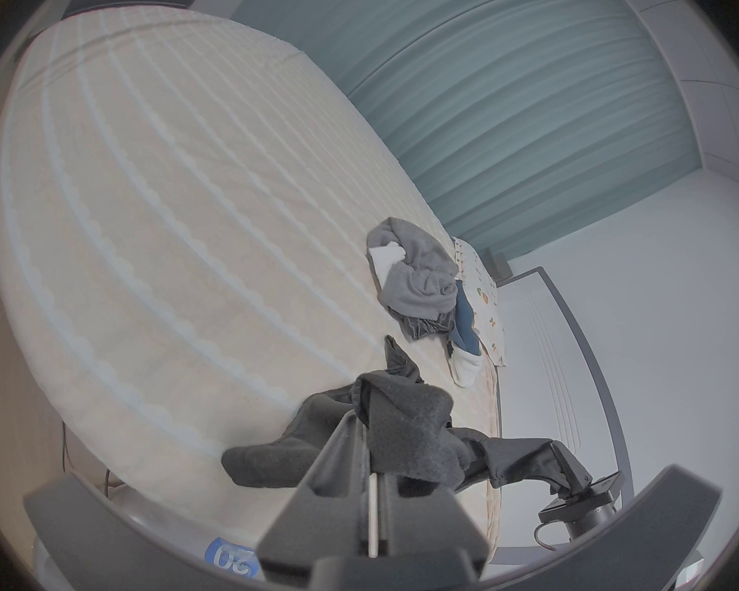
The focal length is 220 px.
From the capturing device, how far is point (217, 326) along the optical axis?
189mm

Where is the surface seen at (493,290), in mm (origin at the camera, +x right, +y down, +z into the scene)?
(759, -32, 1215)

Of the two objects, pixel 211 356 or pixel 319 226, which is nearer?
pixel 211 356

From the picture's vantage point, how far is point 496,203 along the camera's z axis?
4.450 ft

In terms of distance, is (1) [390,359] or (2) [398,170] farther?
(2) [398,170]

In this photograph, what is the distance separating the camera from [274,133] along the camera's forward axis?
1.195 feet

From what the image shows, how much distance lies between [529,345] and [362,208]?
94.3 centimetres

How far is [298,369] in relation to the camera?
241mm

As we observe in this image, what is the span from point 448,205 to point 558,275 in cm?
88.4

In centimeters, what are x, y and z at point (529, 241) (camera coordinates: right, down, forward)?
(124.0, -42.7, 142.1)

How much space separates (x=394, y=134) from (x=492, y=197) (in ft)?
2.672

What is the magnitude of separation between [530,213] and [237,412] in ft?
6.099

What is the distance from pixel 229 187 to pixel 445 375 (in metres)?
0.593

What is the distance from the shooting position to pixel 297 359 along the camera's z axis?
245mm

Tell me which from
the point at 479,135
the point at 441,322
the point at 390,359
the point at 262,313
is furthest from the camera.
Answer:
the point at 479,135

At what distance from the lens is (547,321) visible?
868mm

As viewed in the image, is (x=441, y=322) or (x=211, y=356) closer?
(x=211, y=356)

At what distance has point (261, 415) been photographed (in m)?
0.186

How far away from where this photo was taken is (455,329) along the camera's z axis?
1.738ft

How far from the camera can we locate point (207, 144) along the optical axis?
0.235m

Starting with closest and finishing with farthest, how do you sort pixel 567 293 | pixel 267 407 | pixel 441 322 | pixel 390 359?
pixel 267 407 → pixel 390 359 → pixel 441 322 → pixel 567 293

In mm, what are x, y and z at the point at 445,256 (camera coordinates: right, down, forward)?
(185, -94, 507)

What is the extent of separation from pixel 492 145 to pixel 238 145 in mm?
1512
